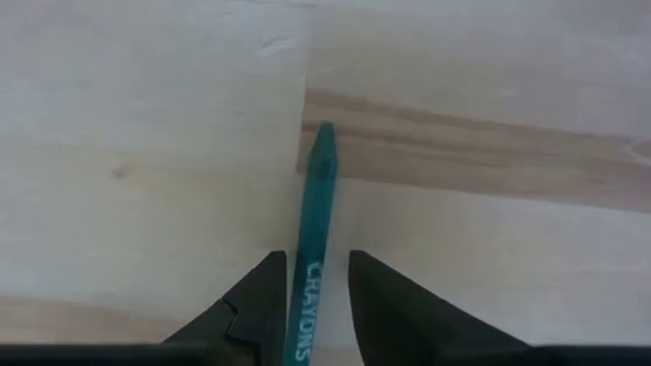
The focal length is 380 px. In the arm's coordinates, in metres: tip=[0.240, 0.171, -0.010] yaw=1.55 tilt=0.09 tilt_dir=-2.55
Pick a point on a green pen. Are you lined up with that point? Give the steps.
Green pen: pixel (323, 156)
Going straight down, the gripper lands at: (318, 266)
Gap right in the image ≈ 0.000 m
Gap up in the image ≈ 0.031 m
Image right, in the arm's axes = (cos(yaw), sin(yaw)) = (cos(1.55), sin(1.55)) = (0.021, 1.000)
Image up, in the arm's axes = (-sin(yaw), cos(yaw)) = (-1.000, 0.021)
Move = gap right * image right + gap up * image up = 0.000 * (0.021, 1.000) + 0.031 * (-1.000, 0.021) = (-0.031, 0.001) m
Goal = tip + move = (0.240, 0.171) + (-0.031, 0.001) = (0.209, 0.172) m
Distance to move = sqrt((-0.031)^2 + 0.001^2) = 0.031 m
Lined up (within 0.02 m)? 0.031 >= 0.02, so no
